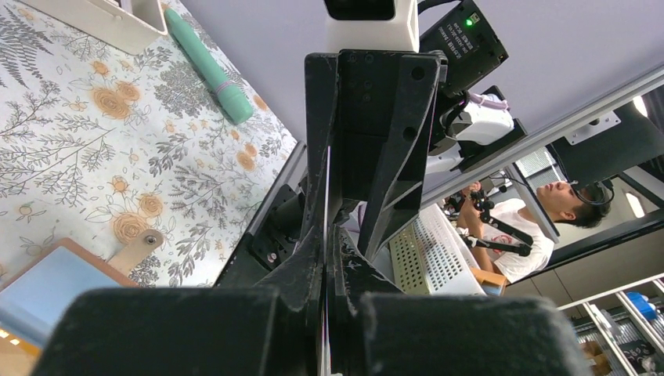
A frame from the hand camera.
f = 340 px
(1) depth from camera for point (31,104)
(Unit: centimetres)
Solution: 33.0 centimetres
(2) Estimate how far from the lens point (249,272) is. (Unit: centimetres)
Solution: 45.5 centimetres
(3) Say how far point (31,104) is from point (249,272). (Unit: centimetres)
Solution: 29.7 centimetres
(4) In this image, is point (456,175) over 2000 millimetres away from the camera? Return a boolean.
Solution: false
